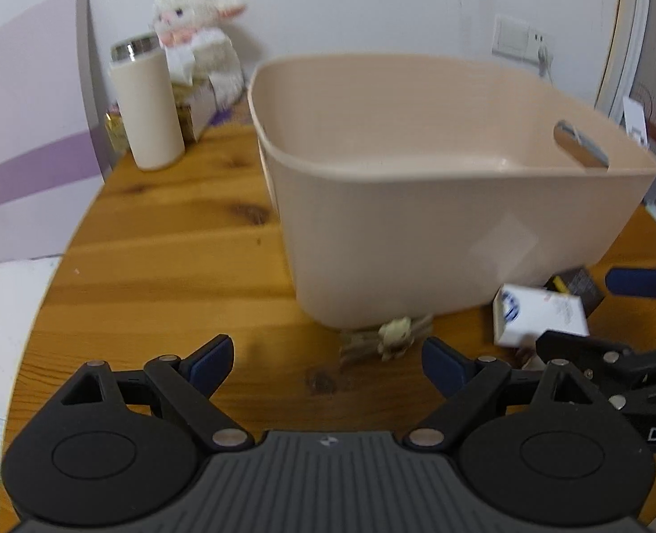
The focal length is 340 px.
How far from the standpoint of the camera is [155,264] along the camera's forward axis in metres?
0.240

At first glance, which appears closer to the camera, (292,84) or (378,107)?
(292,84)

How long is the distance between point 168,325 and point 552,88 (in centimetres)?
40.7

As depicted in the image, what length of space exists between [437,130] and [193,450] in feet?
1.111

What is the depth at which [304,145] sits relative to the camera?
0.954 ft

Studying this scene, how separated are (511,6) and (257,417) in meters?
0.790

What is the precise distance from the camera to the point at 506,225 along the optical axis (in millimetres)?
137

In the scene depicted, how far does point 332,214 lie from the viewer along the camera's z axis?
0.121 metres

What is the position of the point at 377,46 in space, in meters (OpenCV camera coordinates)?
(0.092, -0.409, 0.520)

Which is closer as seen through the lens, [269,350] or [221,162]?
[269,350]

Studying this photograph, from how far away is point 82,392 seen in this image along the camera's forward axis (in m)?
0.072

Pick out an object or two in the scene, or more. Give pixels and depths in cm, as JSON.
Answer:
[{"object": "cream tumbler", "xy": [147, 106], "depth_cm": 28.5}, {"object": "black box", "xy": [577, 283], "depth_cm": 18.5}, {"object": "white box", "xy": [539, 315], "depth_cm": 16.3}, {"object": "white plush lamb", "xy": [199, 17], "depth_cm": 35.7}, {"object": "wooden table", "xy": [163, 254], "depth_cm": 24.7}]

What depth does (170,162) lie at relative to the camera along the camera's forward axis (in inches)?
13.47

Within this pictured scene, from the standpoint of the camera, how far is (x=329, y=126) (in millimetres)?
285

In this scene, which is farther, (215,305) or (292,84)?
(292,84)

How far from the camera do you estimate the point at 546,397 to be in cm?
6.8

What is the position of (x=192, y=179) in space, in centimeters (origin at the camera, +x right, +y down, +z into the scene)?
(-14.2, -9.0, 32.1)

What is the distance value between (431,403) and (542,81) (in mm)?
329
